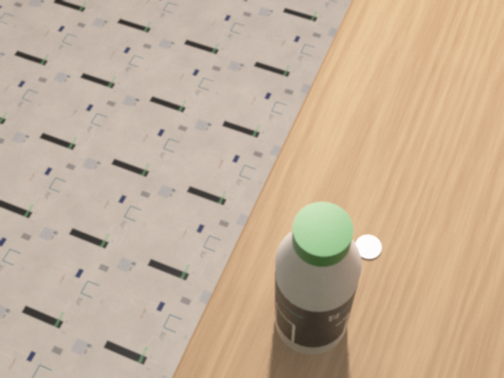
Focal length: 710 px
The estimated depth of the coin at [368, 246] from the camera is 19.3 inches.
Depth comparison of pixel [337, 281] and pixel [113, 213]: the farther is pixel [113, 213].
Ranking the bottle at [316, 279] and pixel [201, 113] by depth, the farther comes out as pixel [201, 113].
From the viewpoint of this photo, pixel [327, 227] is 13.9 inches away.
